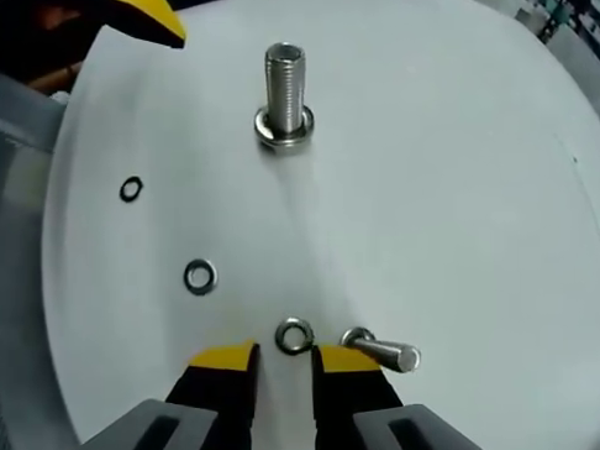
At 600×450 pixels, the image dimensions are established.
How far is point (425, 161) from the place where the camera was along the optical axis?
0.536 ft

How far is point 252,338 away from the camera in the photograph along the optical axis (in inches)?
4.80

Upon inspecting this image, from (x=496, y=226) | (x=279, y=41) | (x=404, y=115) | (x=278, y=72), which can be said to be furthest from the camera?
(x=279, y=41)

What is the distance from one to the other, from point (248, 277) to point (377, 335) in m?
0.075

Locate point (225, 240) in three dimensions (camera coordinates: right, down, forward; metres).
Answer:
(-0.040, 0.008, 0.138)

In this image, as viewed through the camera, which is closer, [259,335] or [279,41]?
[259,335]

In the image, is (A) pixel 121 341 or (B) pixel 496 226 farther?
(B) pixel 496 226

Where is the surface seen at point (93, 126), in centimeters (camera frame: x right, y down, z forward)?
(-18.0, -9.0, 16.6)

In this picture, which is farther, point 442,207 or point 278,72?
point 442,207

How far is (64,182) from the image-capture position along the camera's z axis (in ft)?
0.483

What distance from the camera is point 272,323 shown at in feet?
0.411

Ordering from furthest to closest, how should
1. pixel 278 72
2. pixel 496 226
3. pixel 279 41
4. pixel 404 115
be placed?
pixel 279 41 → pixel 404 115 → pixel 496 226 → pixel 278 72

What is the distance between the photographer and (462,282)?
0.137 meters

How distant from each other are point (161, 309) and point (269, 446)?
97 mm

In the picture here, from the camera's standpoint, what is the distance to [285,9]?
9.20 inches

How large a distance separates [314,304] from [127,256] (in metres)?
0.112

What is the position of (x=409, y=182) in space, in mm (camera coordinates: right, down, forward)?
(70, -27, 157)

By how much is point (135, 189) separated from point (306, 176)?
0.112 metres

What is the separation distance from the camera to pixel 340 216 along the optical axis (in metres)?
0.146

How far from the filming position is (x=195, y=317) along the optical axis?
0.124m

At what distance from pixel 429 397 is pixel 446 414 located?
0.072 feet

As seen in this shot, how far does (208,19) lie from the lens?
0.225 m

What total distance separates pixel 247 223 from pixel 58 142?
0.708ft
